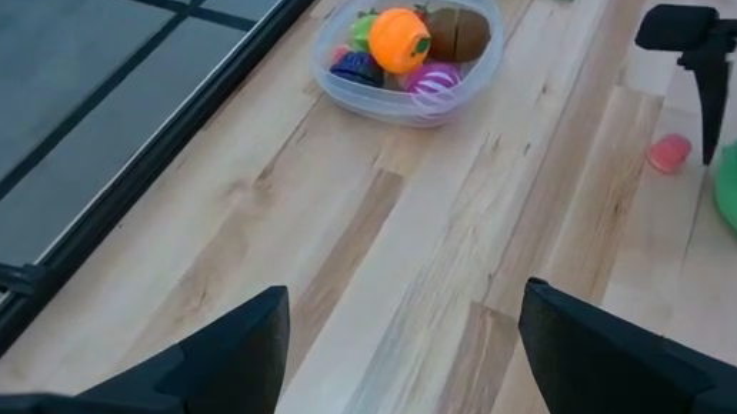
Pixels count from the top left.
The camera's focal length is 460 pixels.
Operator: How far are pixel (387, 310) and pixel (94, 293) from each other (cm)?
Robot: Best guess: 25.1cm.
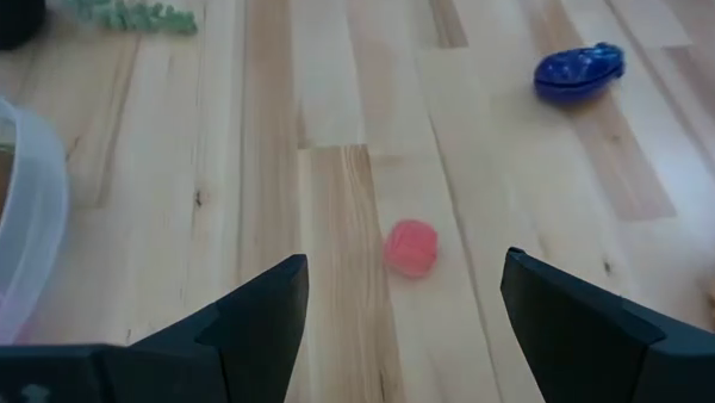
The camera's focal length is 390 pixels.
Operator: How far are pixel (242, 88) and pixel (431, 290) from each other (cm)?
Robot: Best guess: 18.3cm.
